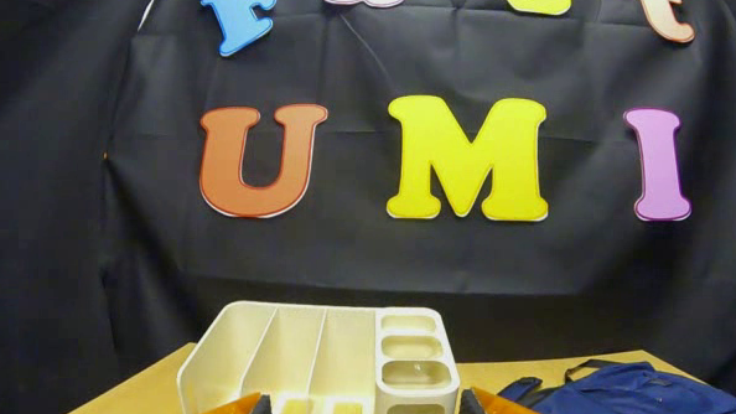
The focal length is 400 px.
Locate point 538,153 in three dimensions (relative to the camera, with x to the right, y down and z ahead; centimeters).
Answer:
(36.3, -13.6, 78.0)

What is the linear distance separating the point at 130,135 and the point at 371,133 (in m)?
0.603

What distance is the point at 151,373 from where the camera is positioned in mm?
565

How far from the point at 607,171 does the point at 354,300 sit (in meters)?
0.631

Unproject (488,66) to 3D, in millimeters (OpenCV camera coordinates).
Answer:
(272, -368, 814)

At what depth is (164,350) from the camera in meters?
0.811

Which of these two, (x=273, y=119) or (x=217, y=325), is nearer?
(x=217, y=325)

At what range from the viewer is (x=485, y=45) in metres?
0.821

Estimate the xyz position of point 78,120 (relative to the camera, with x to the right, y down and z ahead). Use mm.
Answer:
(-704, -255, 749)

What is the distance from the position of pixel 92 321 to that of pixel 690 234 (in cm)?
143.1

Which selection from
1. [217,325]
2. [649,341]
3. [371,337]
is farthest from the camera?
[649,341]

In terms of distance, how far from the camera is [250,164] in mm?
839

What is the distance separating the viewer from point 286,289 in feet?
2.587

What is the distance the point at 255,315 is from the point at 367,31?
2.486ft

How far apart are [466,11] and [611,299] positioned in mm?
833

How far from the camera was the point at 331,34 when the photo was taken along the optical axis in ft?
2.878

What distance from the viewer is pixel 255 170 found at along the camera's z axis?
836 millimetres

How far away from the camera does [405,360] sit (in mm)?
450

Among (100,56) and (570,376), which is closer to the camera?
(570,376)

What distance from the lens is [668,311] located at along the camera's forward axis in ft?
2.238

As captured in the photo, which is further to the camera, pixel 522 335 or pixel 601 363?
pixel 522 335

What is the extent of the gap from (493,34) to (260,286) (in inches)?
33.26

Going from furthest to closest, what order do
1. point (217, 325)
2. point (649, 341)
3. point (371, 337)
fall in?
point (649, 341) → point (371, 337) → point (217, 325)
